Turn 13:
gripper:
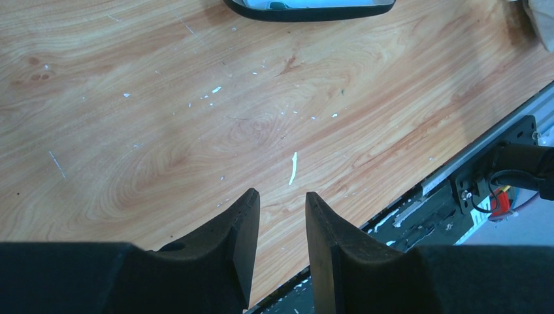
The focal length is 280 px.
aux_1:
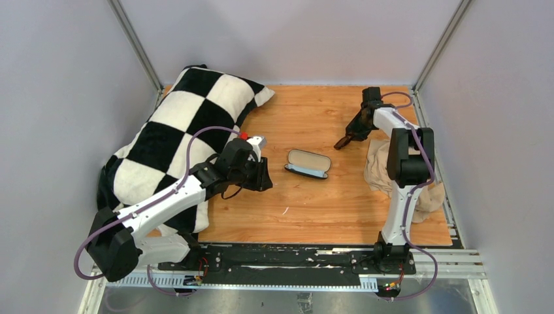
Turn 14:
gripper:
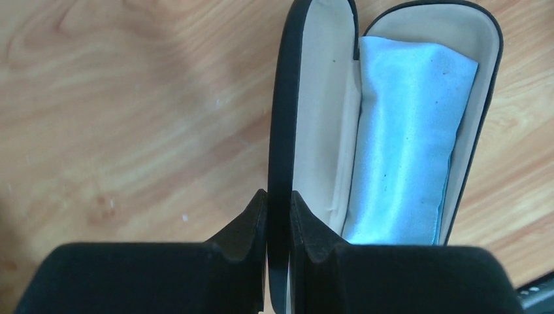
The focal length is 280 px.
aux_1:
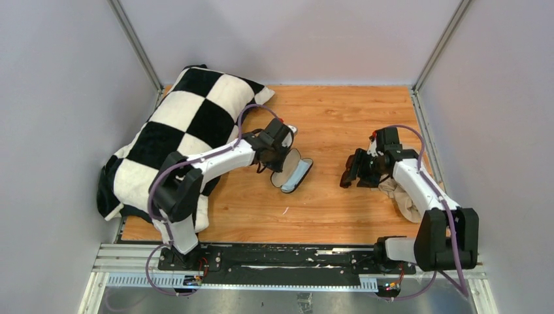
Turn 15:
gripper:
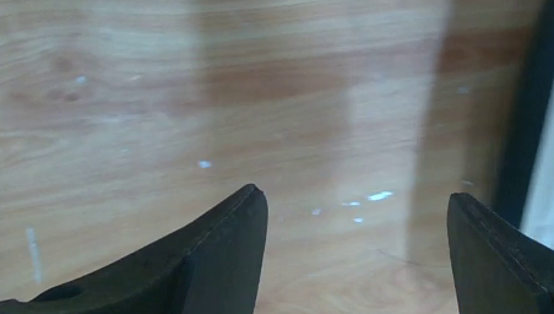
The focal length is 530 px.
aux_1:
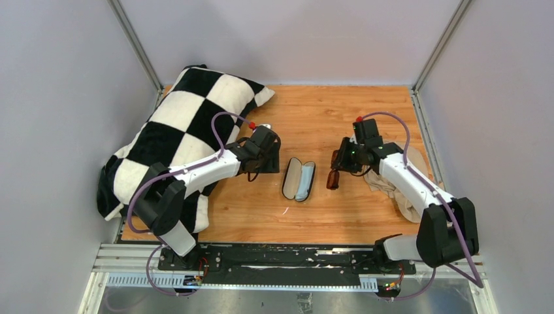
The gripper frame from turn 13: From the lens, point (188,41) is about twenty-three centimetres away.
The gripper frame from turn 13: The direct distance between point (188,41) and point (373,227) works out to twenty-nine centimetres.
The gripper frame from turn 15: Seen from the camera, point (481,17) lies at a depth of nineteen centimetres.
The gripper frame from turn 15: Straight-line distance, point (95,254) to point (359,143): eleven centimetres.
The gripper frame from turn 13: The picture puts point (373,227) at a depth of thirty-five centimetres.
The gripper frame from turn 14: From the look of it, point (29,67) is sixteen centimetres from the camera.
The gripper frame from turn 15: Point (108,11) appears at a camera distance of nineteen centimetres.
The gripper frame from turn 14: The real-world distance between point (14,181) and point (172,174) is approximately ten centimetres.
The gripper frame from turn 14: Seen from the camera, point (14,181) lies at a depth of eighteen centimetres.
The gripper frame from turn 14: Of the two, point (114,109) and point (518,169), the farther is point (518,169).
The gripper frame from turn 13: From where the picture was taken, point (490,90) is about forty centimetres away.
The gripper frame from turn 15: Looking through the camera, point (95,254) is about twenty-one centimetres away.
